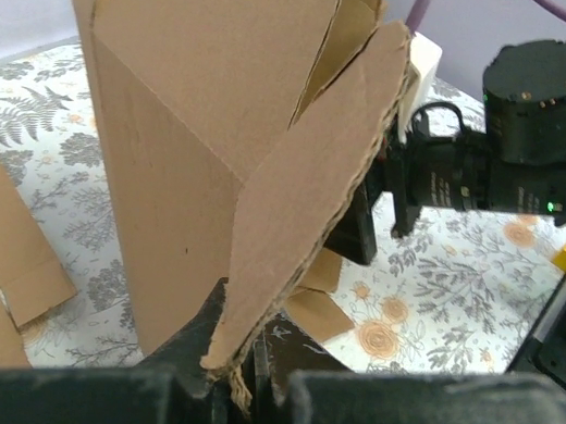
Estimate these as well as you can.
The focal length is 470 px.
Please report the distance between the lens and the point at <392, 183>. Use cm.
35.7
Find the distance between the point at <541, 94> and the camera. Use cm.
27.0
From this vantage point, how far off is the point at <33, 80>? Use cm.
60.5
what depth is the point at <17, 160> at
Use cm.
51.1
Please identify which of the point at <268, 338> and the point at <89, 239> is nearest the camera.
point at <268, 338>
